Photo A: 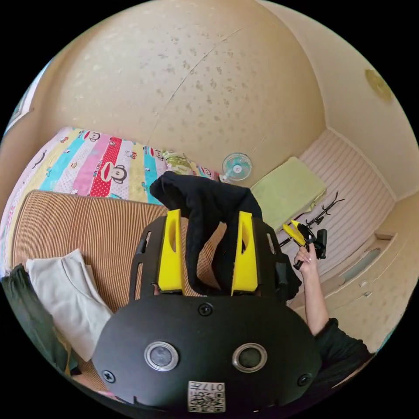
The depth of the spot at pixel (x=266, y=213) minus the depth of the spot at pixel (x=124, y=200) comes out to 4.7 feet.
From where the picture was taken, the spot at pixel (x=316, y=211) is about 5.4 feet away.
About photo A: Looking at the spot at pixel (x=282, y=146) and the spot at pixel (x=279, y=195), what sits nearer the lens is the spot at pixel (x=282, y=146).
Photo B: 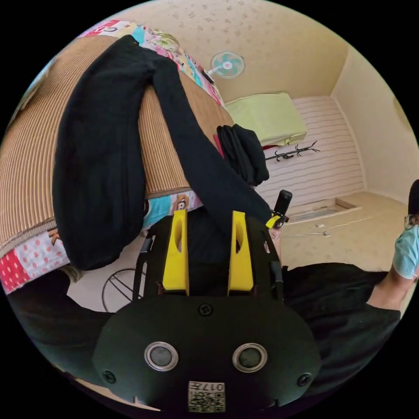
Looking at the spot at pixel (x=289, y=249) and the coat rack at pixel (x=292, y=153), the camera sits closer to the spot at pixel (x=289, y=249).
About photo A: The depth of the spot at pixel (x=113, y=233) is 1.3 feet.
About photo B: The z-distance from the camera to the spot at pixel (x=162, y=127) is 0.8 feet.
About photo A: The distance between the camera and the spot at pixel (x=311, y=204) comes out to 5.3 feet.
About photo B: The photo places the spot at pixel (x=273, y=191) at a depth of 6.8 feet.
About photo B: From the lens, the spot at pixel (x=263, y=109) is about 4.6 feet away.
